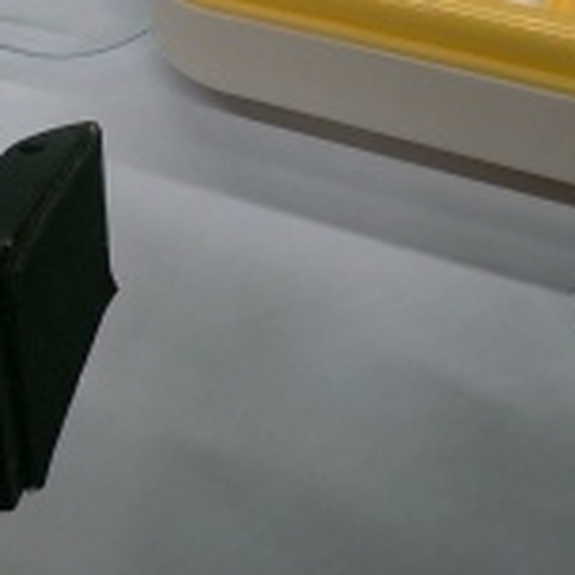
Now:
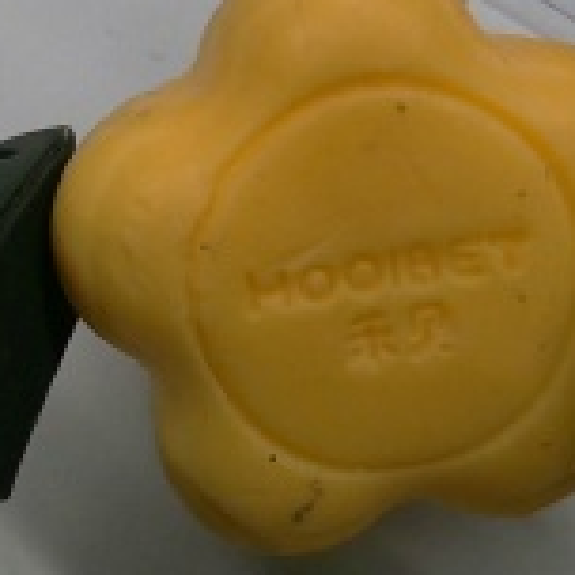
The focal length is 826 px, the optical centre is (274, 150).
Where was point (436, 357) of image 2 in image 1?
out of view
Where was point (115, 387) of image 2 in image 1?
out of view
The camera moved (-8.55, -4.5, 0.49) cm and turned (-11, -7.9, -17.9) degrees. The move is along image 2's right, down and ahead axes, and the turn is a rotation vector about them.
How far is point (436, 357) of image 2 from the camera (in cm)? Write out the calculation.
Match in image 1: out of view, so can't triangulate
Estimated depth ≈ 7.4 cm
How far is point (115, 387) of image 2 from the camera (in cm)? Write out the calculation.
Match in image 1: out of view, so can't triangulate
Estimated depth ≈ 12.6 cm
